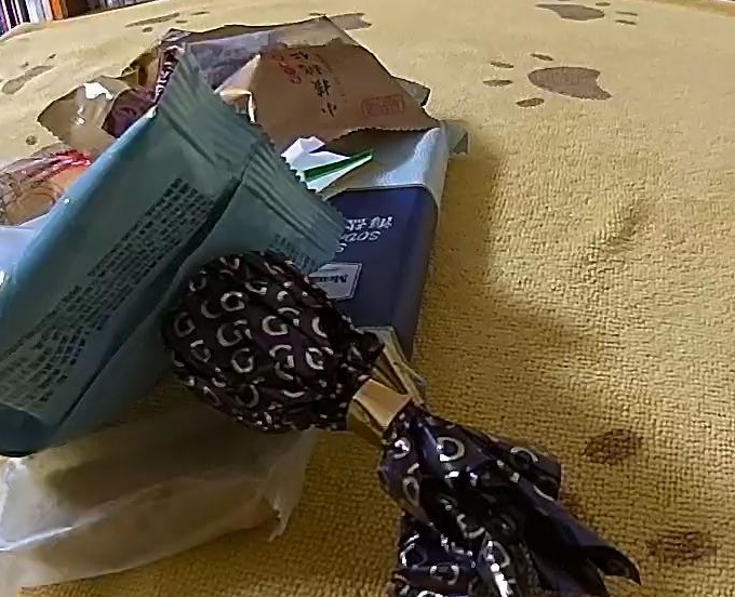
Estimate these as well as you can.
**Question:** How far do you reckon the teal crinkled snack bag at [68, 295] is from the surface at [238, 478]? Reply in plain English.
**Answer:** Roughly 4.5cm.

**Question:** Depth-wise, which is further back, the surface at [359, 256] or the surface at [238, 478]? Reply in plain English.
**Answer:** The surface at [359, 256] is further.

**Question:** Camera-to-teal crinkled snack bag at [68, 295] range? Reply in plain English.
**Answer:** Its depth is about 10.0cm.

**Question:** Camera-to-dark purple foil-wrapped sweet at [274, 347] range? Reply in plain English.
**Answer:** Close to 11.0cm.

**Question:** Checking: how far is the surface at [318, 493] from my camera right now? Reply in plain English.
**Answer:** The depth is 13.3cm.

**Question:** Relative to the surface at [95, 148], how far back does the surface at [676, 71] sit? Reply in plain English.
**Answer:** Just about 9.7cm.

